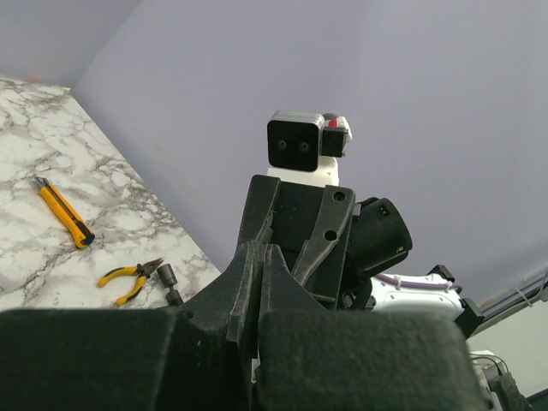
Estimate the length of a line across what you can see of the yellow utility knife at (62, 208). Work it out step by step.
Real span ≈ 14.5 cm
Edge pixels: (40, 177), (88, 244)
Apparent span = √((88 - 40)² + (244 - 177)²) = 82 px
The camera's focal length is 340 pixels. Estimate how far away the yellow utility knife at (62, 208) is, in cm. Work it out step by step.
Depth = focal length × real span / apparent span = 340 × 14.5 / 82 = 60.1 cm
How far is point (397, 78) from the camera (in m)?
0.691
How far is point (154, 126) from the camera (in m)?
0.822
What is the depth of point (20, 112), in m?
0.645
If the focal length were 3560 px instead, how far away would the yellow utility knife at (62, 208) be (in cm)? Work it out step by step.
Depth = focal length × real span / apparent span = 3560 × 14.5 / 82 = 629.5 cm
